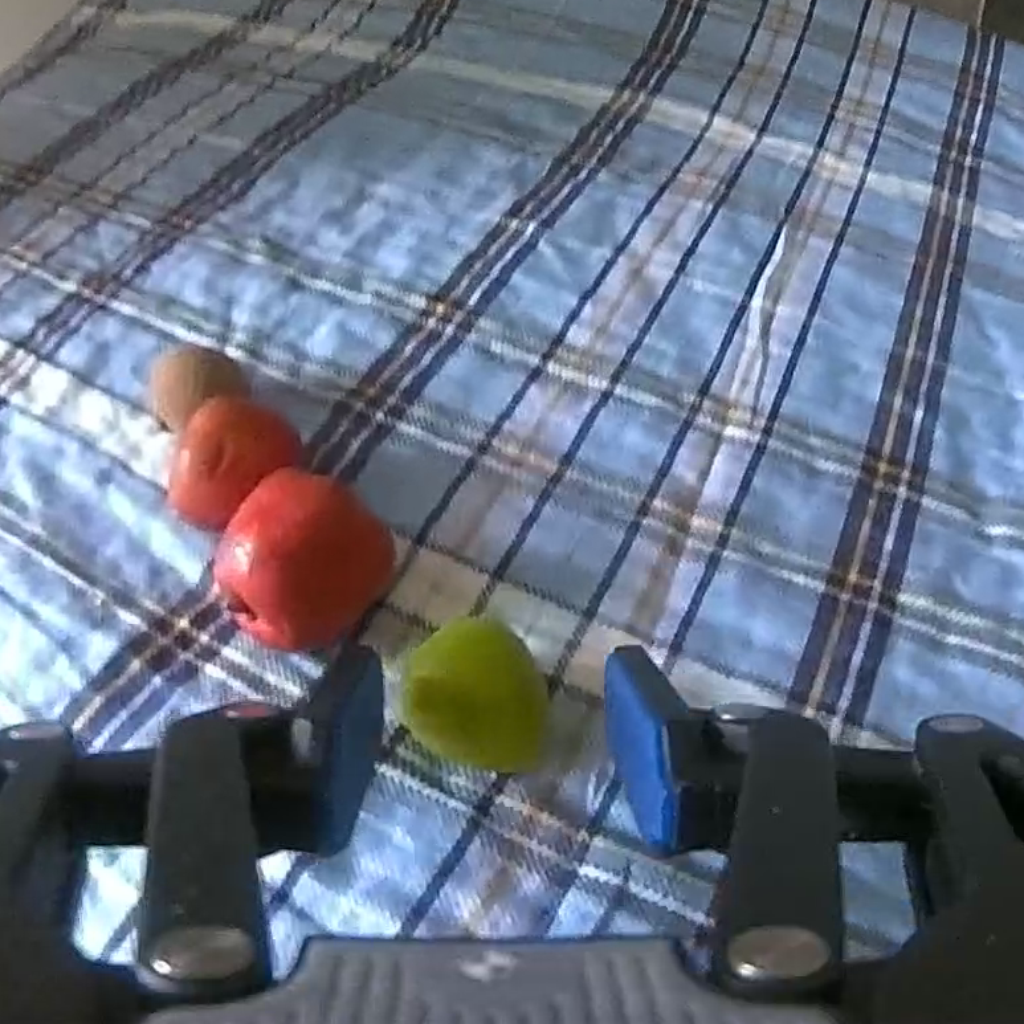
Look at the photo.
(1) Suppose the small brown fruit at (x=186, y=376) was accidentally set down in the green fruit at (x=473, y=688)'s spot. To return it, should it go left or right in this view?
Solution: Left.
(2) Viewed upside down, would the small brown fruit at (x=186, y=376) look higher in the photo than the green fruit at (x=473, y=688)?
Solution: No.
(3) To put the small brown fruit at (x=186, y=376) dead centre, is aiming the camera a bit more to the left the correct fix?
Solution: Yes.
